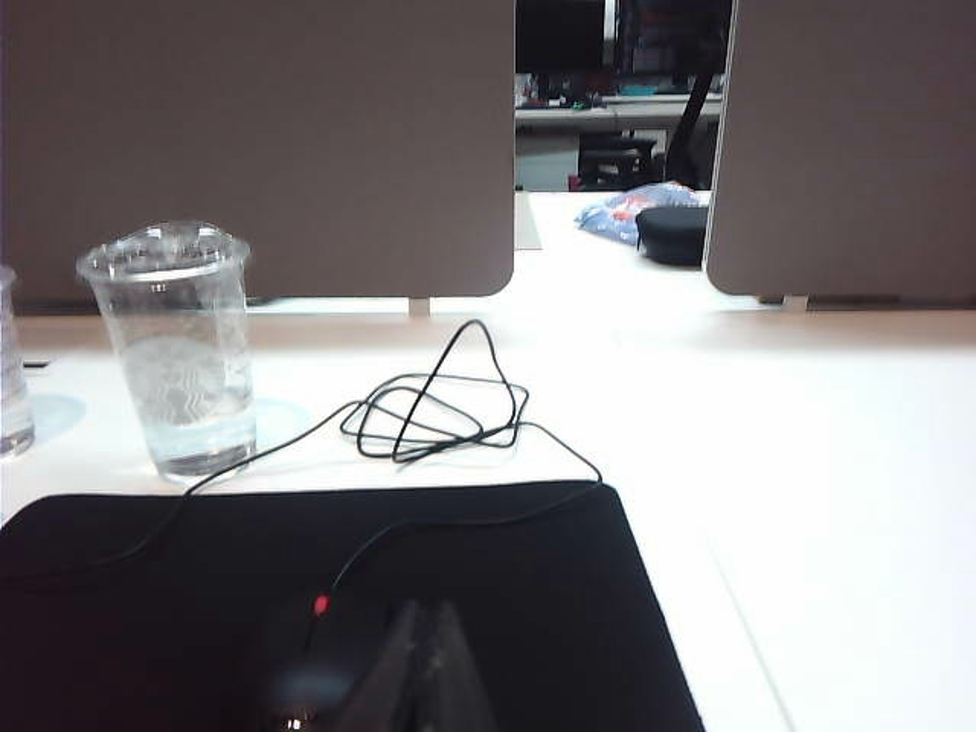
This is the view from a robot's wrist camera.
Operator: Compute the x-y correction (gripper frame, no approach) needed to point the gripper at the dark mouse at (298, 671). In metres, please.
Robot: 0.070 to the left / 0.162 down
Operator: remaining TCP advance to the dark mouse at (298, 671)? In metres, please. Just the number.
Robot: 0.105
